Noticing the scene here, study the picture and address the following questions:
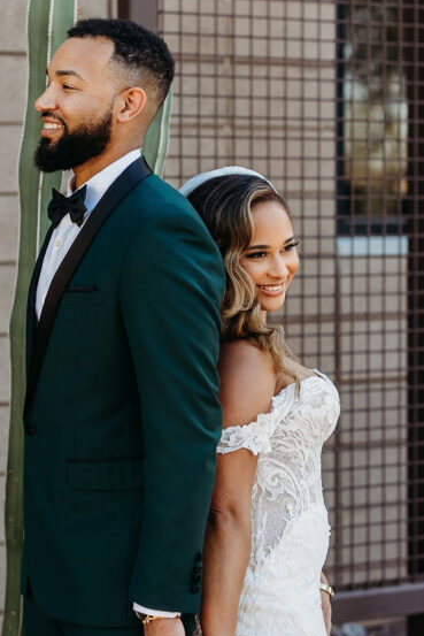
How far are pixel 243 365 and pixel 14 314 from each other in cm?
60

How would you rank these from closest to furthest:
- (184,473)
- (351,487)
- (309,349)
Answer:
1. (184,473)
2. (351,487)
3. (309,349)

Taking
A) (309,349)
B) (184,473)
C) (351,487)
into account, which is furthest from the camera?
(309,349)

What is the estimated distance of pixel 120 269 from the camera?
176cm

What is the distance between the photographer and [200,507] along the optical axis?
171 centimetres

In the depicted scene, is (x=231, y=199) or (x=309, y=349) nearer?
(x=231, y=199)

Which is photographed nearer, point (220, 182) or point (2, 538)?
point (220, 182)

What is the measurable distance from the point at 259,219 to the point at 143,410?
408 mm

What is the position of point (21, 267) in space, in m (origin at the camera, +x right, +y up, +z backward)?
(-0.39, 0.10, -2.34)

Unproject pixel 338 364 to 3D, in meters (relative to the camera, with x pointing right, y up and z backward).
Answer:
(0.40, -0.14, -3.64)

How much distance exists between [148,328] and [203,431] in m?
0.17

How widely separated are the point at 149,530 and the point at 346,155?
3.12 m

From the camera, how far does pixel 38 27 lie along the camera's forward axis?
232cm

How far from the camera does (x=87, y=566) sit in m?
1.77

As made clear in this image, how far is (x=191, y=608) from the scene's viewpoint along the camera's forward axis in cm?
172

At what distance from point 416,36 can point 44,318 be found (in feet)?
6.83

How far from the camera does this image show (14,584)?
7.81ft

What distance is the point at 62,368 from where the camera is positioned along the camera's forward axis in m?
1.81

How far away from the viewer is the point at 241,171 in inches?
77.6

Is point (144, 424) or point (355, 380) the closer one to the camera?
point (144, 424)

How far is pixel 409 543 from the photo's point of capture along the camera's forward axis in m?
3.61

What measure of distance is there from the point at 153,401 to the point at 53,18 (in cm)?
99

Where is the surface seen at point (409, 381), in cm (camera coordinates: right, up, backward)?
(63, -20, -368)
